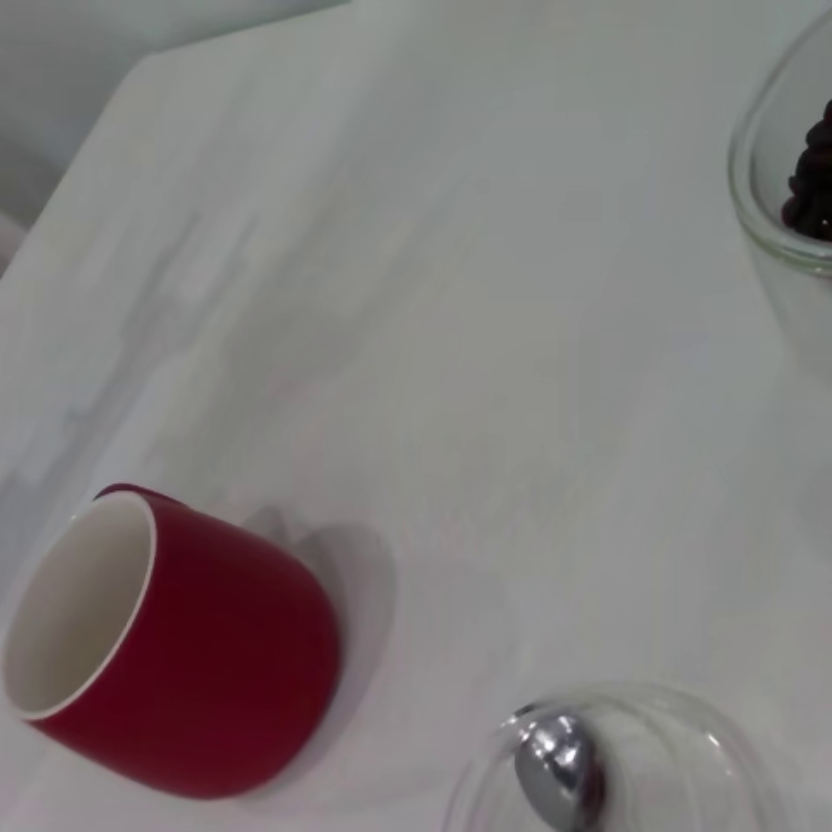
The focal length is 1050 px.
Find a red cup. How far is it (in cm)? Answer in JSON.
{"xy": [179, 659], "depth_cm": 31.4}
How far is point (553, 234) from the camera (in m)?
0.392
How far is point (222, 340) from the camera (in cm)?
52.7
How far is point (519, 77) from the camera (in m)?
0.457
